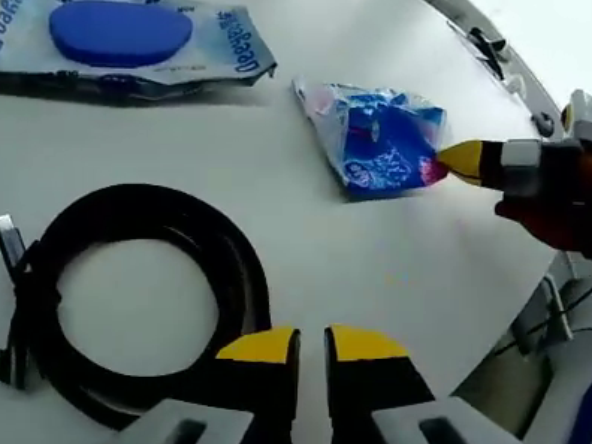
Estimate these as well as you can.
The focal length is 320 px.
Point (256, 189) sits 17.4 cm from the camera.
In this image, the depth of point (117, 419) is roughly 8.8 cm.
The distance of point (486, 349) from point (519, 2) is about 271.0 cm.
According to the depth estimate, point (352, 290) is 17.6 cm from the camera.
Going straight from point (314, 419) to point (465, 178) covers 22.2 cm.
